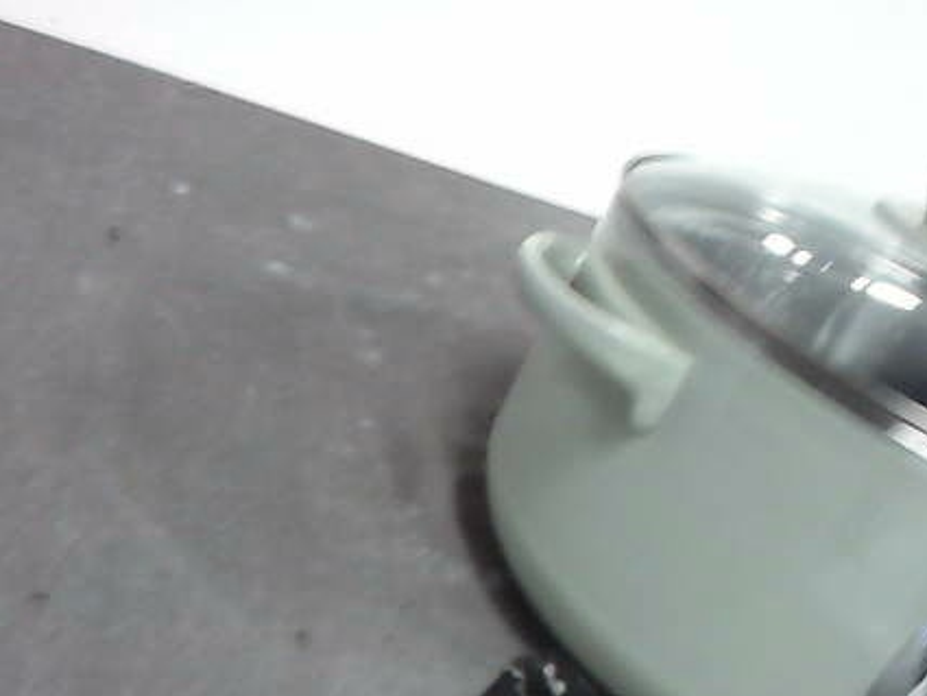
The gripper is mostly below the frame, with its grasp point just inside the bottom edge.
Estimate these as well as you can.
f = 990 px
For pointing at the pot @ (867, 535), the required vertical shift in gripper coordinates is down.
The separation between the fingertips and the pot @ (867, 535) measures 156 mm.
